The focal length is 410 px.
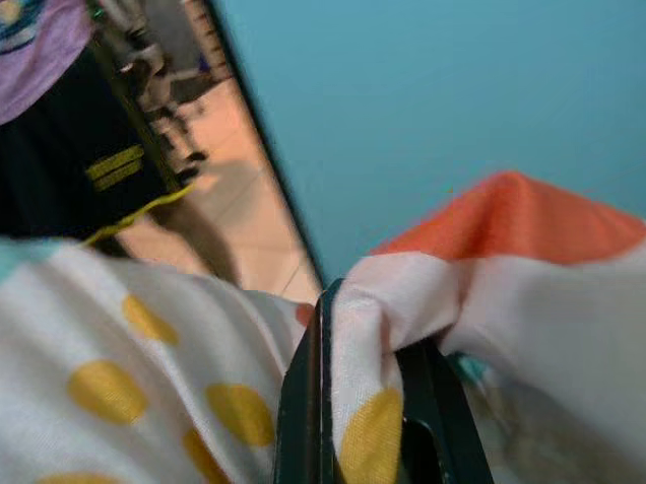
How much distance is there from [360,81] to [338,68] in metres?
0.03

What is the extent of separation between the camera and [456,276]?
2.93 inches

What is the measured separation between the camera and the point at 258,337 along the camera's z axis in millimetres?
95

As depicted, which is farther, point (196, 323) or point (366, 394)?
point (196, 323)

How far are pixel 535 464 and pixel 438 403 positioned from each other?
0.101ft

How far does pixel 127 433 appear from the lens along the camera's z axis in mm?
72

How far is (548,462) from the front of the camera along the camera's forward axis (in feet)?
0.26

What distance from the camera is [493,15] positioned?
1.043 feet

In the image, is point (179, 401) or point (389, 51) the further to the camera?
point (389, 51)

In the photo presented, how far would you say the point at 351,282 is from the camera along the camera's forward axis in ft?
0.25

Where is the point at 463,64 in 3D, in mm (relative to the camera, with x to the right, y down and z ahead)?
(122, -154, 353)

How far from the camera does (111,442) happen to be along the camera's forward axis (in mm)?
70

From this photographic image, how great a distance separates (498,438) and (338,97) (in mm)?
391

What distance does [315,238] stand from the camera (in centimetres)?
57.0

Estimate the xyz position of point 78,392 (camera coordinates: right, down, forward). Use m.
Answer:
(-0.044, 0.027, 0.075)

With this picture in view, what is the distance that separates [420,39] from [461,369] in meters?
0.35

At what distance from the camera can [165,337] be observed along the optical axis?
85 mm

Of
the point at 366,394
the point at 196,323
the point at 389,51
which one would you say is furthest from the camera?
the point at 389,51

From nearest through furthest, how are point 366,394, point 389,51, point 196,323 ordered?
point 366,394, point 196,323, point 389,51

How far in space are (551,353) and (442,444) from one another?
0.085ft

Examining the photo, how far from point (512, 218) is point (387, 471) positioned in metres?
0.05

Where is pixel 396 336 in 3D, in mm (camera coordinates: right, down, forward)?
(12, 16, 69)

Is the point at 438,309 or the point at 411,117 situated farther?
the point at 411,117
